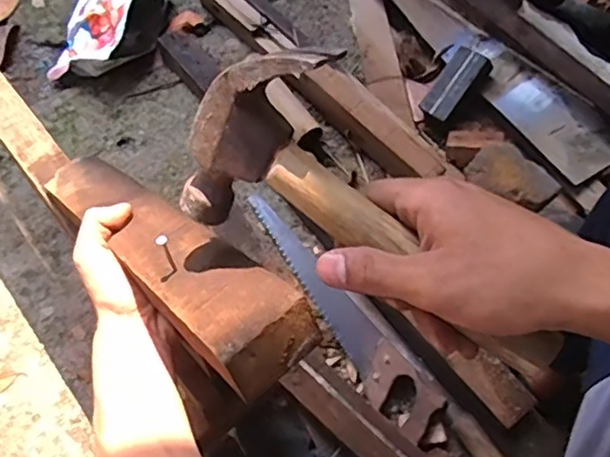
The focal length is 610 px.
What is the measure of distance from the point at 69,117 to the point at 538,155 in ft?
2.429

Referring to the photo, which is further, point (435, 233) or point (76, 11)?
point (76, 11)

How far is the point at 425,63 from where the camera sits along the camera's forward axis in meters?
1.036

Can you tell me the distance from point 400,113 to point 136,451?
30.67 inches

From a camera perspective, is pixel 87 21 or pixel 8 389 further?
pixel 87 21

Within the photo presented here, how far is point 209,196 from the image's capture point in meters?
0.352

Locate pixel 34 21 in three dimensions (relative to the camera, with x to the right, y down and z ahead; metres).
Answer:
(-0.488, -0.374, 1.095)

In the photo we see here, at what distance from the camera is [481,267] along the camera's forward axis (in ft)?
0.895

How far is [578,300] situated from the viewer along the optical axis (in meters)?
0.268

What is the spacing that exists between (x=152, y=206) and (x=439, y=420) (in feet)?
1.746

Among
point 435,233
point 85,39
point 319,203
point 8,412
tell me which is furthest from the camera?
point 85,39

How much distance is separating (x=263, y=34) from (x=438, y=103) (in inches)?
12.72

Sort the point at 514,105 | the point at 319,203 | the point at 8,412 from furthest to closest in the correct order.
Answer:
the point at 514,105 → the point at 8,412 → the point at 319,203

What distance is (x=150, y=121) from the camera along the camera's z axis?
997 mm

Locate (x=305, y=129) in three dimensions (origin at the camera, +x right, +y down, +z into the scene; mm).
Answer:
(0, -155, 964)

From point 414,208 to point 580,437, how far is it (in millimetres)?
213

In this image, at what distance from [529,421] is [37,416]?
0.637 m

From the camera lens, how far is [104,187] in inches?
20.30

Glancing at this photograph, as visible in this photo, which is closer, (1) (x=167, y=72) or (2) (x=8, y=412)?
(2) (x=8, y=412)

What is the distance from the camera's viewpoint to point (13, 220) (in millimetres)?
914

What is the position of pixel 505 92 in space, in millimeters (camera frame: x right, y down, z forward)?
(309, -209, 955)

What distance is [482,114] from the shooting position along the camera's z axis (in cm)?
98.5

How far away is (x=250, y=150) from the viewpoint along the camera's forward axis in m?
0.326
